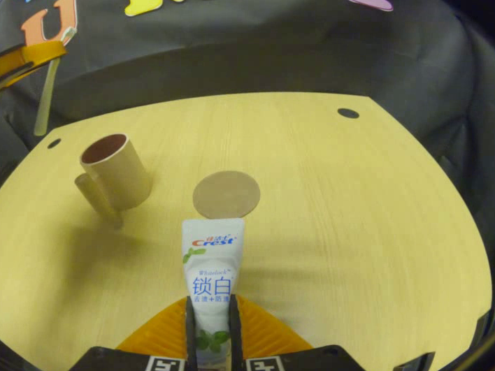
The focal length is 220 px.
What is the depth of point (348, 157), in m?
0.334
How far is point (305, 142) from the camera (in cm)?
37.4
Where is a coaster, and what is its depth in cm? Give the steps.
Position in the image: (226, 193)
Edges: (192, 194), (260, 194)
Size in the image = 260 - 192 = 68 px
Real size ~ 9.8 cm
Depth = focal length * real size / size in the image = 220 * 9.8 / 68 = 31.7 cm
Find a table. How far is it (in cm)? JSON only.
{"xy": [361, 223], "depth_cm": 25.1}
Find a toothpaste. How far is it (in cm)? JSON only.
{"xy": [212, 258], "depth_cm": 15.1}
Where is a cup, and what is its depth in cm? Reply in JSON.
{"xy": [115, 171], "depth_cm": 27.9}
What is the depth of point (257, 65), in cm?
47.2
